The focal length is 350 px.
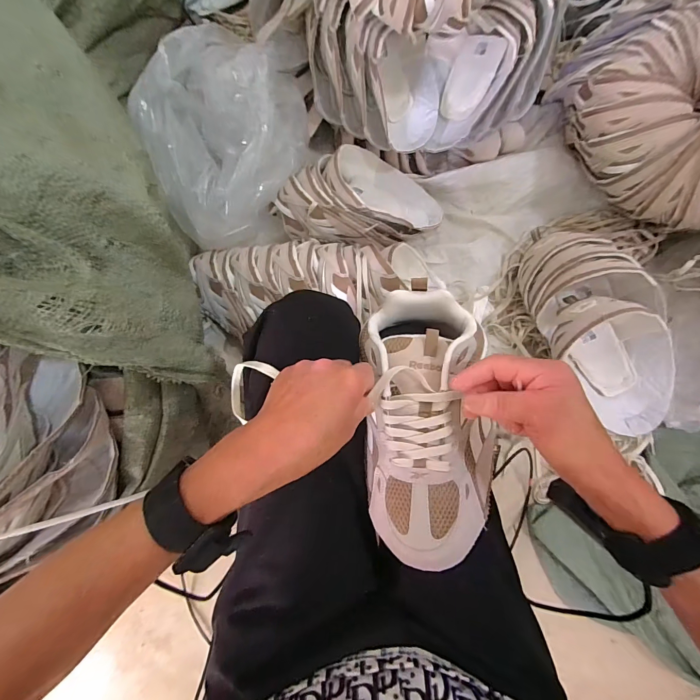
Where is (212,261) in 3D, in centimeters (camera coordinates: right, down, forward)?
(-24.1, -15.5, 60.8)

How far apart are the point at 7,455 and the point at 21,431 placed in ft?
0.089

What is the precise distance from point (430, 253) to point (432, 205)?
94 millimetres

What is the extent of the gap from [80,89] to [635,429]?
91.9 centimetres

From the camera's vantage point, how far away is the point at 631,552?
21.9cm

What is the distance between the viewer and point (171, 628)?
66.9cm

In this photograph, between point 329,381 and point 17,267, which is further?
point 17,267

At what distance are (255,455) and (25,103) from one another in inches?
17.38

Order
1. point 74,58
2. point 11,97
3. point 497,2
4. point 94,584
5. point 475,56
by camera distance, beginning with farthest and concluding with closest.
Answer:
point 475,56
point 497,2
point 74,58
point 11,97
point 94,584

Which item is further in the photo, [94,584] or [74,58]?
[74,58]

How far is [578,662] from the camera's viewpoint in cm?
69.7

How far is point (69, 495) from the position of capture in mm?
431

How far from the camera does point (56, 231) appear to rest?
376 mm

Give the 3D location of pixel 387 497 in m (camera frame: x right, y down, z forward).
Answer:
(0.034, 0.131, 0.309)

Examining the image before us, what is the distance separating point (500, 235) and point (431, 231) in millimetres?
139

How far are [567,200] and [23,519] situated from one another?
39.63 inches

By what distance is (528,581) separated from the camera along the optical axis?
632 mm

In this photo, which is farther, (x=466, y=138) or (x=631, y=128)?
(x=466, y=138)

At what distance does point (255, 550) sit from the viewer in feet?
1.040

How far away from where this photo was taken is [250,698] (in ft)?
0.929

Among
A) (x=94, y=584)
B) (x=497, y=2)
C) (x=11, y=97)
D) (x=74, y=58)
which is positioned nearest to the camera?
(x=94, y=584)

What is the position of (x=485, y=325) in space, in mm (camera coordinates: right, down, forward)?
(269, -50, 687)

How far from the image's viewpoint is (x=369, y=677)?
0.276 meters
